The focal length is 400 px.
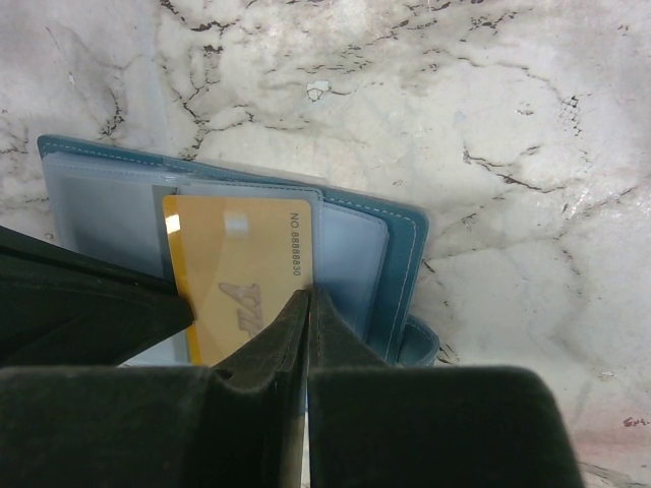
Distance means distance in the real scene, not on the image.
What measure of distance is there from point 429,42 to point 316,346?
87 millimetres

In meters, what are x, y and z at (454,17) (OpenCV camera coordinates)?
(0.034, -0.061, 0.106)

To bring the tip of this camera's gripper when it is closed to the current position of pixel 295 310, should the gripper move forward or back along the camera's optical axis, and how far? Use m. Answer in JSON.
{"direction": "back", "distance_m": 0.032}

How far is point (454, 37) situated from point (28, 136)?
17.4cm

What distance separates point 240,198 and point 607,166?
0.364ft

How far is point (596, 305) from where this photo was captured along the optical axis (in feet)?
0.411

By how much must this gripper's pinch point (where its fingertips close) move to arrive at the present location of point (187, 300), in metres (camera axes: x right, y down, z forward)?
(-0.050, 0.002, 0.011)

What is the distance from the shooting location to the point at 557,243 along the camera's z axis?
4.77 inches

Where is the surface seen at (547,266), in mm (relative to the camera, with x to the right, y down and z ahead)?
(69, 7, 125)

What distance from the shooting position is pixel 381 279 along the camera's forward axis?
0.137 metres

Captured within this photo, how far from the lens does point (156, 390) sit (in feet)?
0.107

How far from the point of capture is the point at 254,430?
0.049 metres

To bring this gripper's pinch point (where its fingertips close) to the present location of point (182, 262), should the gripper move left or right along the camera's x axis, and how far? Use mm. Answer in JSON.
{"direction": "left", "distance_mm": 50}

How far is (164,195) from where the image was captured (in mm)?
144

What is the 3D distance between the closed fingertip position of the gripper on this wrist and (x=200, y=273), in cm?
4.4

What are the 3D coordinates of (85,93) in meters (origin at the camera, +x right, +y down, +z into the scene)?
(-0.093, -0.059, 0.151)

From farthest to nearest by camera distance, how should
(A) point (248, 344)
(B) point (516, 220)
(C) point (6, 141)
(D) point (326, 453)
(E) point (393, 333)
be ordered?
1. (C) point (6, 141)
2. (E) point (393, 333)
3. (B) point (516, 220)
4. (A) point (248, 344)
5. (D) point (326, 453)

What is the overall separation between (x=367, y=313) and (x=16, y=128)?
16.7cm

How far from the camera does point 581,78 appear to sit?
0.337 ft

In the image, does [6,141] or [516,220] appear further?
[6,141]

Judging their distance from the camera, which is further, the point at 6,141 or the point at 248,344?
the point at 6,141

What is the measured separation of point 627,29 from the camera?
0.096 meters

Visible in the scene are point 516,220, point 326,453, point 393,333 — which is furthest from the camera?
point 393,333

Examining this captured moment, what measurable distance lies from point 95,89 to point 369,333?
0.138 metres

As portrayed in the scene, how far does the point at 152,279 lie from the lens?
0.156 meters

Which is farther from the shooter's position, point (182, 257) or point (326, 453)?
point (182, 257)

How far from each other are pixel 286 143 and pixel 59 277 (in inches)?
3.30
